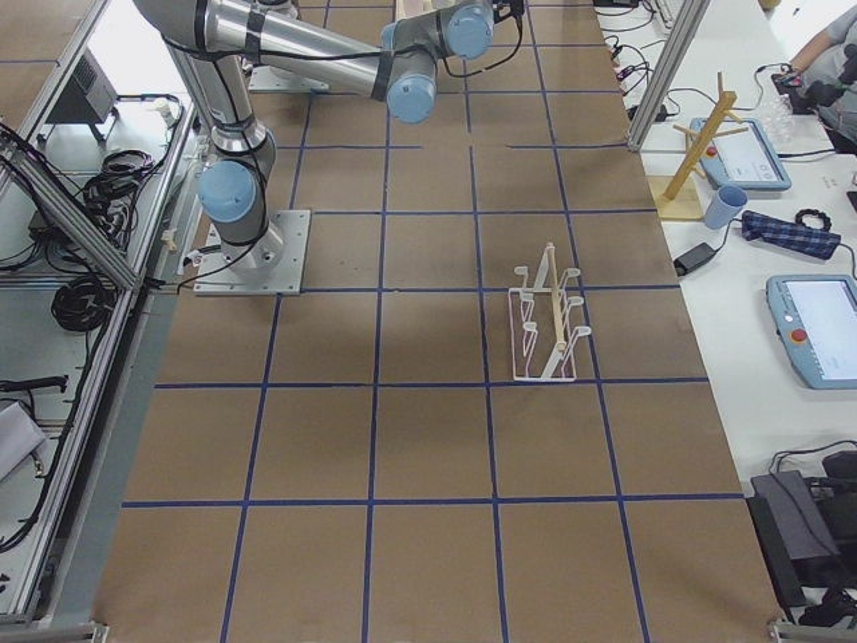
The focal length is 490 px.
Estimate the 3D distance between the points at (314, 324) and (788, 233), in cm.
124.4
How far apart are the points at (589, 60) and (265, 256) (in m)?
1.232
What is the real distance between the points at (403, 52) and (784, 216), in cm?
117.7
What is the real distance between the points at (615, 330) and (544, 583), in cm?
55.0
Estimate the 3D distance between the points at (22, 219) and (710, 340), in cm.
265.3
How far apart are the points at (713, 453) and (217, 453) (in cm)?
98.8
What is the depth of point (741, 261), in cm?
130.4
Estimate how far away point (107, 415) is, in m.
1.865
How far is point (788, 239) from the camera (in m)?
1.303
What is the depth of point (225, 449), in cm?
99.6
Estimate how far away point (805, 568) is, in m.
0.894
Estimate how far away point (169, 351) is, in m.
1.101
